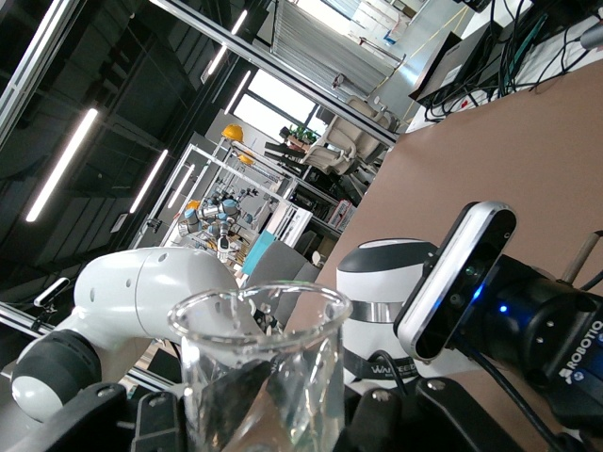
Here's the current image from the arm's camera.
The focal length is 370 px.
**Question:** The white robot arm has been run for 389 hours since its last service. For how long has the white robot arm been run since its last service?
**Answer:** 389 hours

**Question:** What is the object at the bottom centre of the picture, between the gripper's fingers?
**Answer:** It is a clear glass container, like a beaker or cup.

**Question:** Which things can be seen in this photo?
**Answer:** In view are a clear glass container, a white robot arm, a gripper, a camera, a brown tabletop, cables, office chairs, yellow hard hats and ceiling lights.

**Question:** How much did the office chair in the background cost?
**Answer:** The photo can't tell us what the chair cost.

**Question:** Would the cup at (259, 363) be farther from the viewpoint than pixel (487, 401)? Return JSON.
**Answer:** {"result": false}

